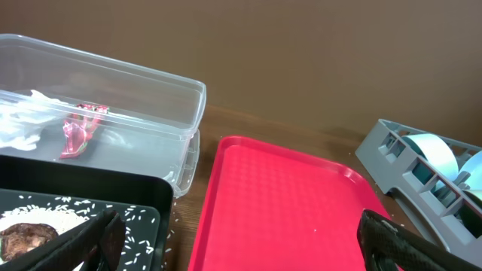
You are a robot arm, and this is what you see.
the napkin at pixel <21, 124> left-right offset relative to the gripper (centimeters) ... left by 27.4
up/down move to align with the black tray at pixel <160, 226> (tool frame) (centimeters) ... down by 14.3
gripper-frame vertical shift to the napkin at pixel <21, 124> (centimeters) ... down by 4.7
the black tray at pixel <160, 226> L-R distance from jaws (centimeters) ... left by 9.2
